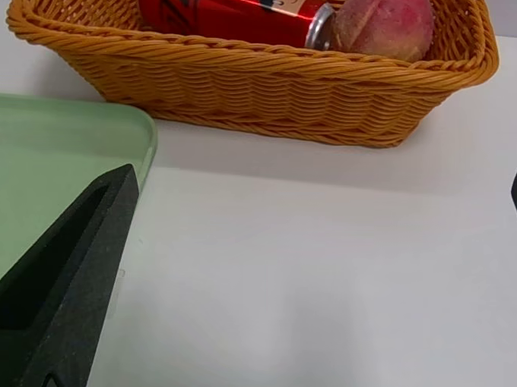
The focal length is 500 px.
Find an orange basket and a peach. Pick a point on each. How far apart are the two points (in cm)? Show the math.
Orange basket: pixel (335, 98), depth: about 31.2 cm
Peach: pixel (383, 26), depth: about 33.6 cm
Difference in the image plane: about 6.5 cm
Depth difference = 33.6 - 31.2 = 2.4 cm
Total distance = sqrt(difference in the image plane^2 + depth difference^2) = sqrt(6.5^2 + 2.4^2) = 6.9 cm
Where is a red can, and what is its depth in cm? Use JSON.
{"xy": [197, 1], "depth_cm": 37.4}
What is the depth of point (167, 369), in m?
0.25
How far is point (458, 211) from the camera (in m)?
0.33
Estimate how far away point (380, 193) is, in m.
0.34
